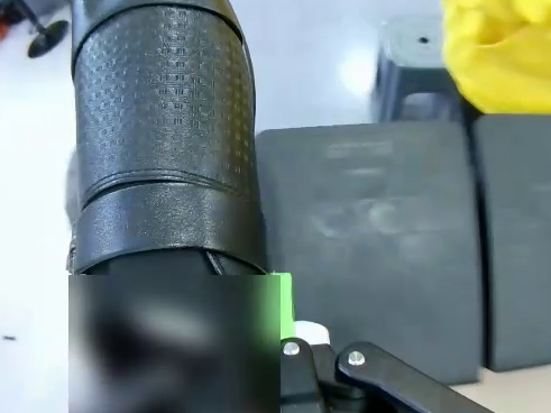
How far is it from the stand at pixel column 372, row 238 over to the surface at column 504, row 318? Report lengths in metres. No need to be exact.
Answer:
In the real scene, the stand at pixel column 372, row 238 and the surface at column 504, row 318 are separated by 0.15 metres, point to point.
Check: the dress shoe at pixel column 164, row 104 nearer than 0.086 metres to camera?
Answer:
No.
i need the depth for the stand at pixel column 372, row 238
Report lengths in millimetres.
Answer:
The z-distance from the camera to the stand at pixel column 372, row 238 is 362 millimetres.
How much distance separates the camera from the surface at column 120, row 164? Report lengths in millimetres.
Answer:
The distance between the lens and the surface at column 120, row 164 is 108 millimetres.
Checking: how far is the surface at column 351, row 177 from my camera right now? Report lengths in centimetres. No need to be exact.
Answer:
The surface at column 351, row 177 lies at roughly 38 centimetres from the camera.
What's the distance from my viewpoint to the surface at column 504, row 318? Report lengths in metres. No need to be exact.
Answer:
Looking through the camera, the surface at column 504, row 318 is about 0.33 metres away.
